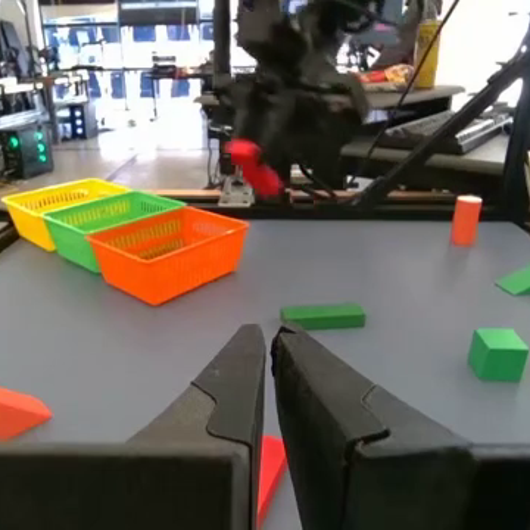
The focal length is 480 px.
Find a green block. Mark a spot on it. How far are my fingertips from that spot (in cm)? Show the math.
Where the fingertips would meet: at (267, 353), depth ≈ 11.0 cm
Green block: at (499, 348), depth ≈ 35.2 cm
Forward = object depth - fingertip depth = 35.2 - 11.0 = 24.2 cm
Right of the fingertips ≈ 19.5 cm
Down from the fingertips ≈ 3.9 cm
Straight-line distance = √(forward² + right² + down²) = √(24.2² + 19.5² + 3.9²) = 31.3 cm
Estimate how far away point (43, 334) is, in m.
0.436
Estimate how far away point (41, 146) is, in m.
4.044
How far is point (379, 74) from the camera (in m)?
1.129
